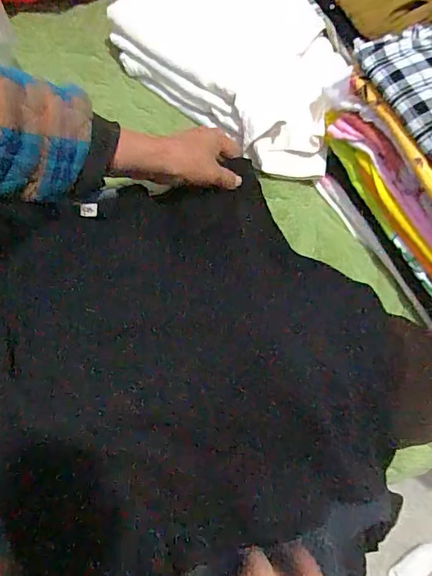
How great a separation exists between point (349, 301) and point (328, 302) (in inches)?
0.79

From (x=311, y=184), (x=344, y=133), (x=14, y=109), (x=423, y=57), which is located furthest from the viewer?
(x=311, y=184)

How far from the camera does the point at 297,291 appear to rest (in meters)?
0.499

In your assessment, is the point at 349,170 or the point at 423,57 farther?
the point at 349,170

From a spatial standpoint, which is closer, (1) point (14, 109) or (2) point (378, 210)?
(1) point (14, 109)

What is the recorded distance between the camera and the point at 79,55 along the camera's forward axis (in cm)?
64.2

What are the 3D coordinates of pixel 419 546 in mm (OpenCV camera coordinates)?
(348, 458, 828)

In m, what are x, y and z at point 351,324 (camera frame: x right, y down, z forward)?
(0.134, 0.040, 0.487)

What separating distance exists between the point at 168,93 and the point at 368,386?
17.27 inches

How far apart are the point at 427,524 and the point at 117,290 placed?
74.7 cm

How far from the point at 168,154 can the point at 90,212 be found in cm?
9.3

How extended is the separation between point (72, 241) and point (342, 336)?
0.289 metres

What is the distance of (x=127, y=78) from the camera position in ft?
2.099

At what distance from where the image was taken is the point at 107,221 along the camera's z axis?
1.454 feet

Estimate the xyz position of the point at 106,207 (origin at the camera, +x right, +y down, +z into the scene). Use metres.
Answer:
(-0.111, -0.079, 0.442)

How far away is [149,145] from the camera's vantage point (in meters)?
0.431

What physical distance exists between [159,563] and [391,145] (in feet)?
1.389

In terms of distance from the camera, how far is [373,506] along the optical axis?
44.2 centimetres

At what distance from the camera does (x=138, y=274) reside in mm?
461

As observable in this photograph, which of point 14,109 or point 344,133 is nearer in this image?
point 14,109

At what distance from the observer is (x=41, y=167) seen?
0.369 meters

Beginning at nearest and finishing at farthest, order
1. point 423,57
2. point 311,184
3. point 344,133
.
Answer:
point 423,57
point 344,133
point 311,184

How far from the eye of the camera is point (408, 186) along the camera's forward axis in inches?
18.42
